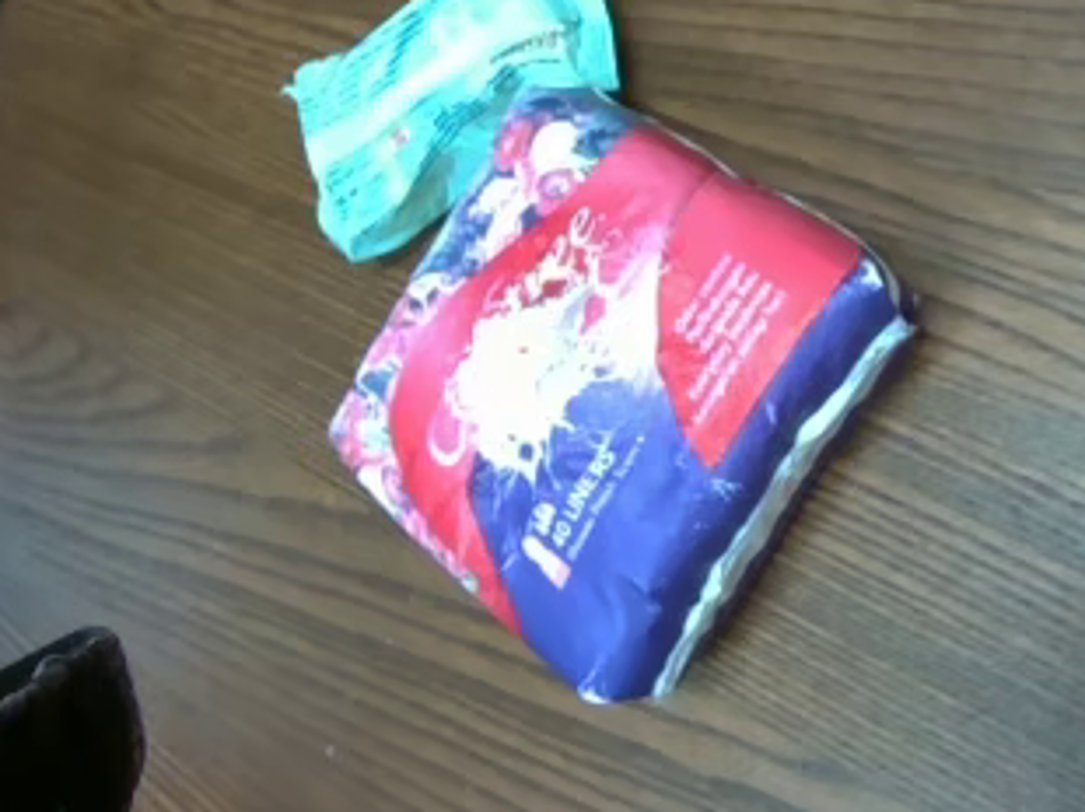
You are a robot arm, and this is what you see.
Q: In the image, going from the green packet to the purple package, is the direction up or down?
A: down
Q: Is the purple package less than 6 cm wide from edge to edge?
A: No.
